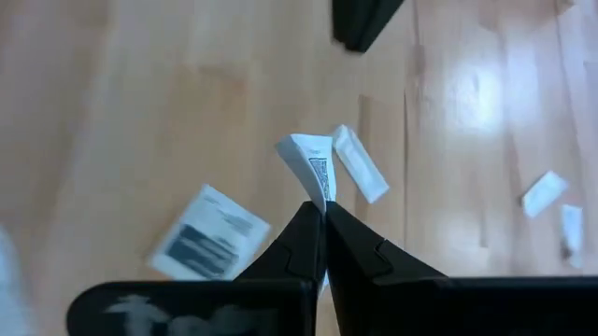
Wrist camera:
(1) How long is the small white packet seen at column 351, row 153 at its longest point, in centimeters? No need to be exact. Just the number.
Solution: 6
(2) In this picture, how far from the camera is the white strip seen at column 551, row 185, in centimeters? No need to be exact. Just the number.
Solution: 30
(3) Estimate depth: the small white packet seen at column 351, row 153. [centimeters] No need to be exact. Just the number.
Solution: 23
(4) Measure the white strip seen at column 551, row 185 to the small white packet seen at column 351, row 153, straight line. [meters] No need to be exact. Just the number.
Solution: 0.23
